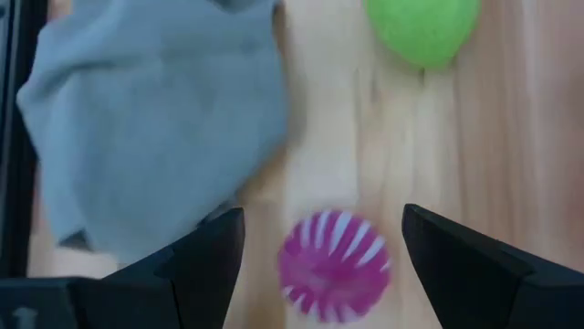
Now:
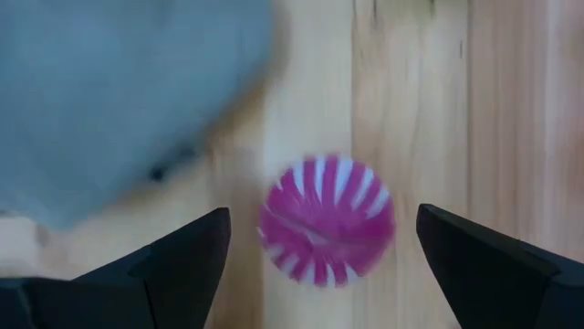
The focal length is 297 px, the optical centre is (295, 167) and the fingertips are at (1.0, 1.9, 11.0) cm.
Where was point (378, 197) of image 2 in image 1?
[371, 247]
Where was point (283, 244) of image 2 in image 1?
[293, 284]
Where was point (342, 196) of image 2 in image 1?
[339, 245]
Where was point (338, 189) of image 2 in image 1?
[337, 238]
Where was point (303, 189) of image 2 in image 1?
[309, 238]
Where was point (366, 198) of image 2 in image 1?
[359, 248]
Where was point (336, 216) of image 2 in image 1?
[334, 262]
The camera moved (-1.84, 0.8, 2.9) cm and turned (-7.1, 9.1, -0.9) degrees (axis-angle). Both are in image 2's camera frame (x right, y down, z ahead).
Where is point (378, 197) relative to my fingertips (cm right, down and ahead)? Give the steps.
In image 1: (371, 247)
Lens distortion: small
Corrected for the turn = (371, 247) rotated by (7.1, -9.1, 0.9) degrees = (320, 208)
Disparity in x = 320 - 378 = -58 px
Pixels from centre = 320 - 295 = 25 px
Depth = (focal length · move right - pixels from centre · move ahead) / disparity = (297 · (-1.84) - 25 · 2.9) / (-58) = (-546.48 - 72.5) / (-58) = -618.98 / (-58) = 10.7 cm
Right of the camera = (x - centre x) · depth / focal length = (378 - 295) · 10.7 / 297 = 3.0 cm
Down from the camera = (y - centre y) · depth / focal length = (197 - 167) · 10.7 / 297 = 1.1 cm
Offset = (right, down, depth) - fingertips = (3.0, 1.1, 10.7) - (1.0, 1.9, 11.0) = (2.0, -0.8, -0.3) cm
Between the fingers? yes
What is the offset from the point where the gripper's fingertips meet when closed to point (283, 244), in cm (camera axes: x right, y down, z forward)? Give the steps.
In image 1: (293, 284)
Lens distortion: small
Corrected for the turn = (293, 284) rotated by (7.1, -9.1, 0.9) degrees = (245, 244)
Disparity in x = 245 - 283 = -38 px
Pixels from centre = 245 - 295 = -50 px
Depth = (focal length · move right - pixels from centre · move ahead) / disparity = (297 · (-1.84) - (-50) · 2.9) / (-38) = (-546.48 - (-145)) / (-38) = -401.48 / (-38) = 10.6 cm
Right of the camera = (x - centre x) · depth / focal length = (283 - 295) · 10.6 / 297 = -0.4 cm
Down from the camera = (y - centre y) · depth / focal length = (244 - 167) · 10.6 / 297 = 2.7 cm
Offset = (right, down, depth) - fingertips = (-0.4, 2.7, 10.6) - (1.0, 1.9, 11.0) = (-1.4, 0.8, -0.4) cm
Between the fingers? yes
